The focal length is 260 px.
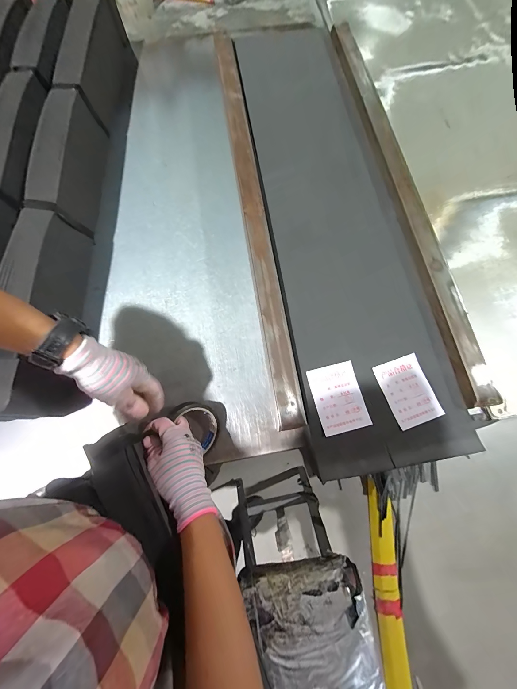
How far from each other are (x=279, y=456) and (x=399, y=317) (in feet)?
3.10

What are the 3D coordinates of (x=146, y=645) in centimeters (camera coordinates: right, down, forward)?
(-9.0, 24.3, 20.8)

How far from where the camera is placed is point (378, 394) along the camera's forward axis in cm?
41.6

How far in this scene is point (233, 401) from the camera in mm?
467

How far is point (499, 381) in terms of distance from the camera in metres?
0.47

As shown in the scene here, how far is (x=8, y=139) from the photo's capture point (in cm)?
49.5

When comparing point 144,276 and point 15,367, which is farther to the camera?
point 144,276

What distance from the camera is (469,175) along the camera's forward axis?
572 mm

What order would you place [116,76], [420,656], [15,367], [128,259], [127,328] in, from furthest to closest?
[420,656], [116,76], [128,259], [127,328], [15,367]

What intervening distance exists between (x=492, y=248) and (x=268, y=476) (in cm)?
110.8

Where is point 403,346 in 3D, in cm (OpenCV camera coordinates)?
(24.2, 0.3, 43.2)

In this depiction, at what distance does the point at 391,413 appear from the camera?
40.7 centimetres

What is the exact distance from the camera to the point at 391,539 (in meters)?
1.05

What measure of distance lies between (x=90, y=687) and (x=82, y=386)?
23.0 centimetres

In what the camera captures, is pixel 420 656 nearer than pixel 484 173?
No

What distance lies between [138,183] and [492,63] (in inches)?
38.52

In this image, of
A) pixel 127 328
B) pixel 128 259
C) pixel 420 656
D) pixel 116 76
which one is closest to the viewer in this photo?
pixel 127 328

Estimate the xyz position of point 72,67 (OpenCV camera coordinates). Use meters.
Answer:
(-0.397, -0.592, 0.552)

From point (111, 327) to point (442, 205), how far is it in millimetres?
738

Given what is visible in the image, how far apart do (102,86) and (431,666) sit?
2190 mm

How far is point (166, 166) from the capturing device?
1.992 ft

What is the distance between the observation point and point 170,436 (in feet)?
1.16

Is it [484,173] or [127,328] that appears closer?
[127,328]
